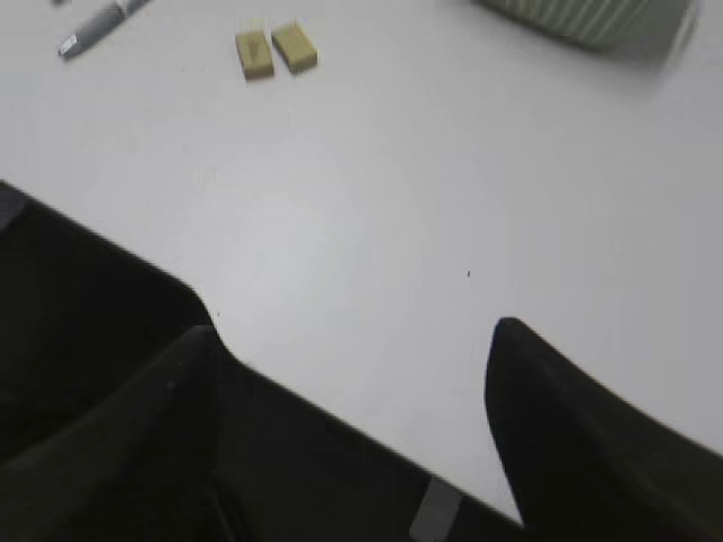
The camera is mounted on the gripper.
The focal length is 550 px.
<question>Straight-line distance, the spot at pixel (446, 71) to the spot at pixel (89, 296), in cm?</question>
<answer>Somewhere around 96 cm.</answer>
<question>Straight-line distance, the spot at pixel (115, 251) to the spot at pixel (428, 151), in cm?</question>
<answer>Somewhere around 22 cm.</answer>
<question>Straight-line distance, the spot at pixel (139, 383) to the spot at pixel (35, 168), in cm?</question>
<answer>Somewhere around 33 cm.</answer>
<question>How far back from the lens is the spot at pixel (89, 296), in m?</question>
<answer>About 1.13 m.</answer>
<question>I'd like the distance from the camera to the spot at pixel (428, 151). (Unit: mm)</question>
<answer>The camera is 394 mm from the spot at pixel (428, 151).</answer>
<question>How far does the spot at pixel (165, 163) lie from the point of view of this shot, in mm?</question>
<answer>About 373 mm.</answer>
